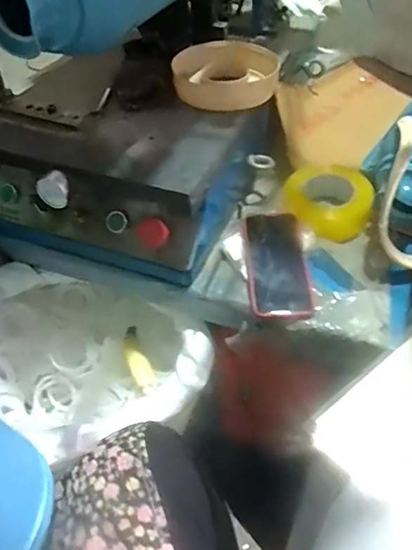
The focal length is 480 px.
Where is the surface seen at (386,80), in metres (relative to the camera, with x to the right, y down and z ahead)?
(0.390, -0.418, 1.013)

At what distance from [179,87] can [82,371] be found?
0.444 meters

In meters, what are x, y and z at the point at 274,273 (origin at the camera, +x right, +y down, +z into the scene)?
(0.091, -0.002, 0.646)

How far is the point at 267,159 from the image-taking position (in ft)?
2.435

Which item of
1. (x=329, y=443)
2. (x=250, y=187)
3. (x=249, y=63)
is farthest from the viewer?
(x=250, y=187)

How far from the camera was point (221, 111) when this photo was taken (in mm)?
690

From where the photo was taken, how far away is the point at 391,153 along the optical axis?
0.671 m

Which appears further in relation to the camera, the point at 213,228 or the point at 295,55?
the point at 295,55

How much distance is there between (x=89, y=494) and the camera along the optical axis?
437 millimetres

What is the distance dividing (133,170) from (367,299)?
13.37 inches

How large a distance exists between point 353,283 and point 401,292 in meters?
0.061

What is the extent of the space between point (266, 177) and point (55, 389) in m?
0.477

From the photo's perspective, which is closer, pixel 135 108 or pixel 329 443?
pixel 329 443

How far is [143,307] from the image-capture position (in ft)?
2.561

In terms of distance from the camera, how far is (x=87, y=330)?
774 mm

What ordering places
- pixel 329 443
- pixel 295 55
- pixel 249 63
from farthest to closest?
pixel 295 55 > pixel 249 63 > pixel 329 443

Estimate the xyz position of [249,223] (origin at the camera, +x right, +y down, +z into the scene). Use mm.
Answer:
(63, -75, 692)

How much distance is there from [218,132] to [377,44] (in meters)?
0.661

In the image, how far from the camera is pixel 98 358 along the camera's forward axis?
737 millimetres

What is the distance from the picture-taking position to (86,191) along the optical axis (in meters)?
0.625

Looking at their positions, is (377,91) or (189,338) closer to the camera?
(189,338)

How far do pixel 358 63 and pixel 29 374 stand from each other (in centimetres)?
92.2

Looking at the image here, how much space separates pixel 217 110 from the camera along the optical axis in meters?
0.688
